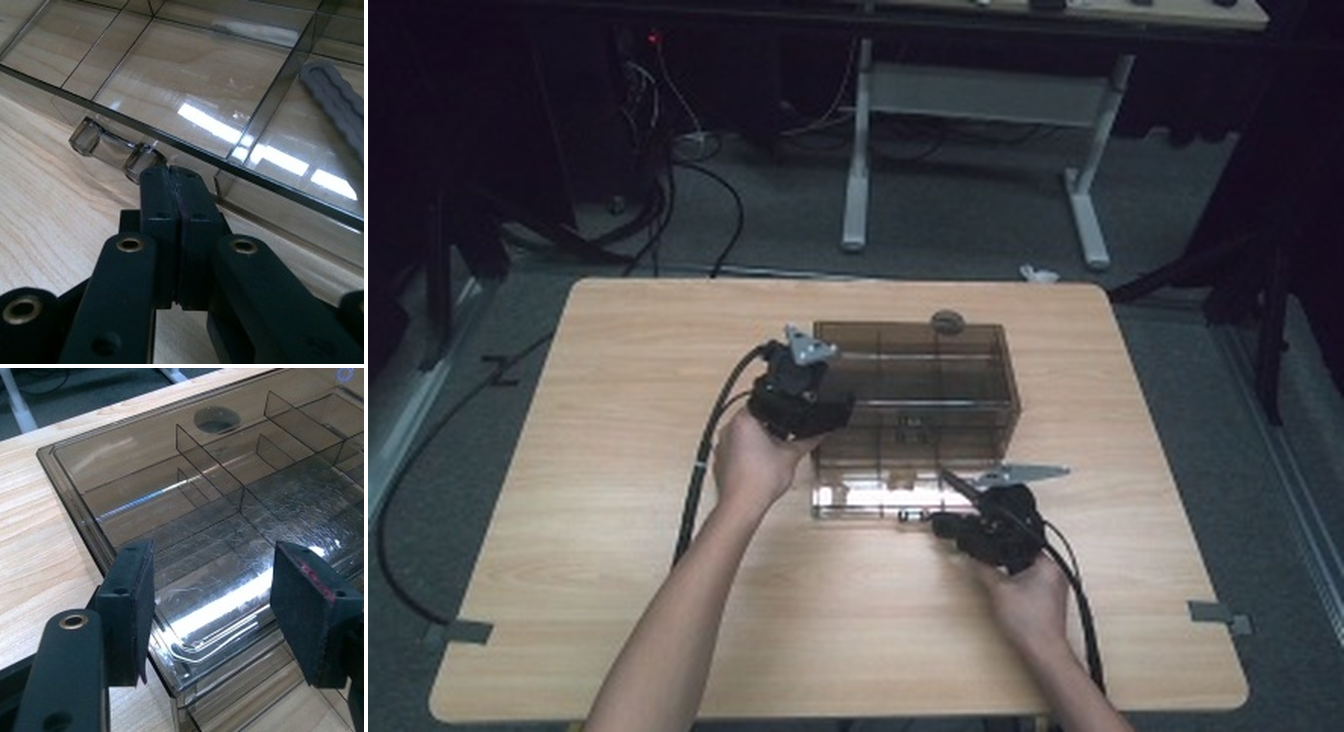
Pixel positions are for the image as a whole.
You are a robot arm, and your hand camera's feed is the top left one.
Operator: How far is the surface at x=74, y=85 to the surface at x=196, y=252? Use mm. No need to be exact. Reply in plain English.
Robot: Just about 110 millimetres.
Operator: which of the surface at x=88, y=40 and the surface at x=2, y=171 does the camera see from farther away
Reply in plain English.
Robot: Probably the surface at x=88, y=40.
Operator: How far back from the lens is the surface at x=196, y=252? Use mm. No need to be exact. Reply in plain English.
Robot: The camera is 74 millimetres from the surface at x=196, y=252.
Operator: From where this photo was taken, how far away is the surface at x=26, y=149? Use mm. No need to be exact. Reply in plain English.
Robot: Looks like 137 millimetres.
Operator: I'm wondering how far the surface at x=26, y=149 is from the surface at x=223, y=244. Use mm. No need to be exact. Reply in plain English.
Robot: Straight line: 105 millimetres.
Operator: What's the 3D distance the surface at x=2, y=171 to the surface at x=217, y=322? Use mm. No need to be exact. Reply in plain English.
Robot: 111 millimetres or so.
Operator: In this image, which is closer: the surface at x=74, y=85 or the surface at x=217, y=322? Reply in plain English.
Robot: The surface at x=217, y=322.
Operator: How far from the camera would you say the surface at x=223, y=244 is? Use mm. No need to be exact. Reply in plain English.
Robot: It's about 71 millimetres away.
